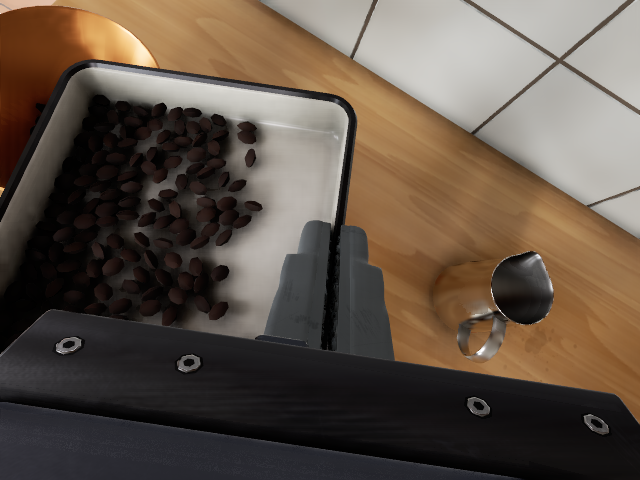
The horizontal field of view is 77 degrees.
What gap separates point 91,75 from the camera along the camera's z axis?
0.19 m

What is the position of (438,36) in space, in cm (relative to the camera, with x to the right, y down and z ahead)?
(13.5, -23.3, 46.0)

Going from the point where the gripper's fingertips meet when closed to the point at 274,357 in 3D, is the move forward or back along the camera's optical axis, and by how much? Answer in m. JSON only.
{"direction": "back", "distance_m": 0.091}

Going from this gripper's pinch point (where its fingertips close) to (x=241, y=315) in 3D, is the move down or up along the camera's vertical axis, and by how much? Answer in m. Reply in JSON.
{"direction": "down", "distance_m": 0.029}

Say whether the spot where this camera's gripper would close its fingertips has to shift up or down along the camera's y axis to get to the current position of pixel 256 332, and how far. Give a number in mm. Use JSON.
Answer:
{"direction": "down", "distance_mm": 36}

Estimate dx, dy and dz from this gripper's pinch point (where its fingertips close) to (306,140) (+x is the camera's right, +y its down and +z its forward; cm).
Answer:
(-1.2, -5.2, 3.7)

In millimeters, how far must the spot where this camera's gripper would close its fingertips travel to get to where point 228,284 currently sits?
48

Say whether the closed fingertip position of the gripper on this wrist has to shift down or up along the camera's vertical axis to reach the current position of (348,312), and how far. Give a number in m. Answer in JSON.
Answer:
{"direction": "down", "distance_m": 0.018}

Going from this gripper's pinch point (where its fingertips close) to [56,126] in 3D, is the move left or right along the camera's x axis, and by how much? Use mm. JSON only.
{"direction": "left", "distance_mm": 119}

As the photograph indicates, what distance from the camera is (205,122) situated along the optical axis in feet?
0.63

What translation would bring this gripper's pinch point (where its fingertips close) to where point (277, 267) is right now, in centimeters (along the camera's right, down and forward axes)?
(-2.4, 1.0, 1.1)

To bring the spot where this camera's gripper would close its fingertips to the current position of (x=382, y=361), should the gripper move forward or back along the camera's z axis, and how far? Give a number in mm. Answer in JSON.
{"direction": "back", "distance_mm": 88}

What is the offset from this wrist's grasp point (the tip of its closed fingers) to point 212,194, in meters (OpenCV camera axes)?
(-0.055, -0.023, 0.023)

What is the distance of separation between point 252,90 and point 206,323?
0.10 metres

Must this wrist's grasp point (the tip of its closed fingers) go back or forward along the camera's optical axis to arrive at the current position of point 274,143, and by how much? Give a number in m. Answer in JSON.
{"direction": "forward", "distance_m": 0.035}

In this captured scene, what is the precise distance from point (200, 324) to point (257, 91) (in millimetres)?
106

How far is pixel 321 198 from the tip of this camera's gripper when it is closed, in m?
0.03

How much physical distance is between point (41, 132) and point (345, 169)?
0.13 m

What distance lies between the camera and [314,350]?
3.00 inches

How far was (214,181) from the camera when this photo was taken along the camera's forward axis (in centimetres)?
18.9
